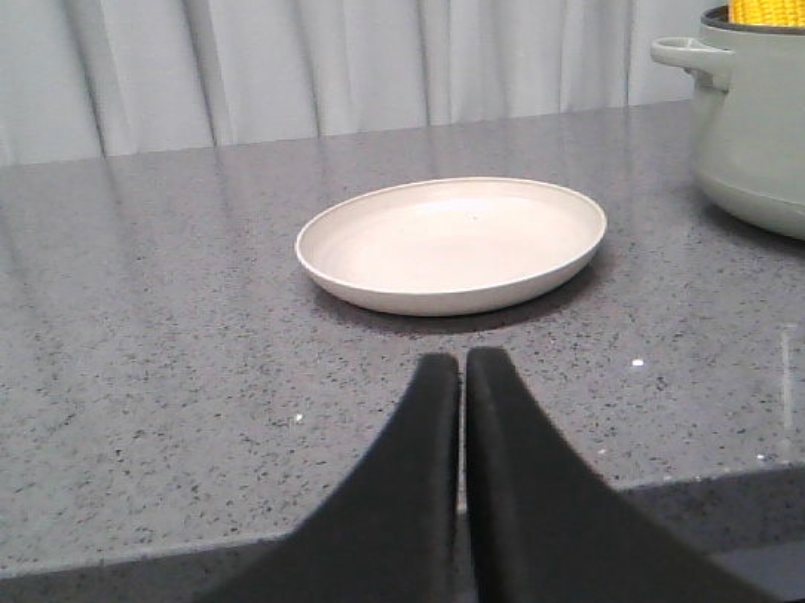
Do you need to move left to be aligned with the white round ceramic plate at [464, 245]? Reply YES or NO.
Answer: NO
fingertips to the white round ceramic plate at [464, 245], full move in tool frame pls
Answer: right: 0.4 inches, then down: 5.0 inches, then forward: 13.9 inches
